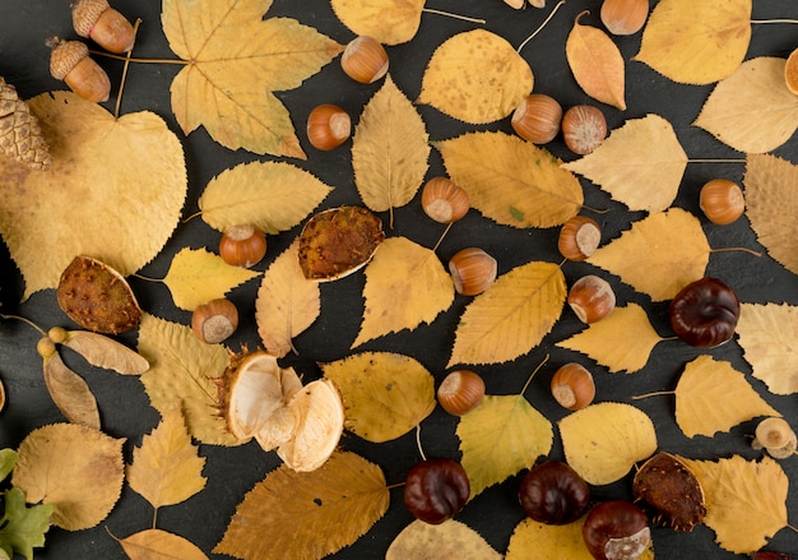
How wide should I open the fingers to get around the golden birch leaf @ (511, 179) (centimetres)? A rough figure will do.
4 cm
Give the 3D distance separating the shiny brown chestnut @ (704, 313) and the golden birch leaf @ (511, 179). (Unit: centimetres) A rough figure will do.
10 cm
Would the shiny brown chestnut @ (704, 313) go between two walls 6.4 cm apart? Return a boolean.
true
